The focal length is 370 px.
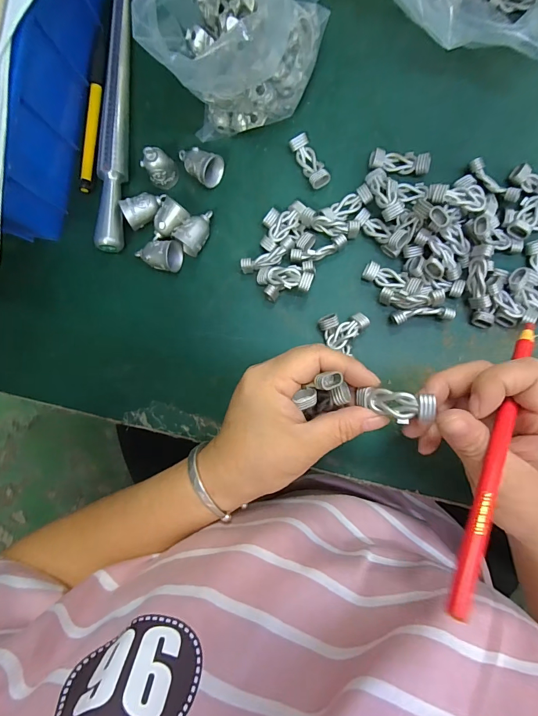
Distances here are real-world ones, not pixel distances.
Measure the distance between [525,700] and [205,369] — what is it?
0.263 m

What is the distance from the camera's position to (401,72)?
30.2 centimetres

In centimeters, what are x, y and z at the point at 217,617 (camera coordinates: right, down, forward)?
(-2.4, 11.8, 16.7)

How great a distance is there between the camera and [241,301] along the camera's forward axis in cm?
30.6

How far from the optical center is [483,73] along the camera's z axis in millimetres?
298

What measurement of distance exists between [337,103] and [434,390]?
0.250 meters

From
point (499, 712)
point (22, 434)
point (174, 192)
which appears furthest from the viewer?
point (22, 434)

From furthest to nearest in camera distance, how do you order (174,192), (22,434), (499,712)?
1. (22,434)
2. (174,192)
3. (499,712)

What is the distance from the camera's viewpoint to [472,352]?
287mm

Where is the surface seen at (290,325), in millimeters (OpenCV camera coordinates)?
(18, -27, 302)

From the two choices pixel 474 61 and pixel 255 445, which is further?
pixel 474 61

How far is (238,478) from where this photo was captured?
0.213m

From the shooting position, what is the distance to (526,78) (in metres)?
0.296

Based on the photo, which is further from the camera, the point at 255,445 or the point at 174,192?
the point at 174,192

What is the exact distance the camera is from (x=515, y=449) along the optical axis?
0.200m

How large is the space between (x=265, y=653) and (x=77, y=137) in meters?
0.383

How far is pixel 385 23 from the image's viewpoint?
0.304 meters

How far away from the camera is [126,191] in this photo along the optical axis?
1.034ft

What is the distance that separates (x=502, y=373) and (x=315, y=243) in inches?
6.64

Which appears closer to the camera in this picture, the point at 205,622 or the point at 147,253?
the point at 205,622

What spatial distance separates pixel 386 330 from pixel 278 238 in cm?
11.4

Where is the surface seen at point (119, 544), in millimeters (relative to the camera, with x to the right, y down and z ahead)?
(-95, 119, 233)

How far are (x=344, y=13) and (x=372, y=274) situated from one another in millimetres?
223
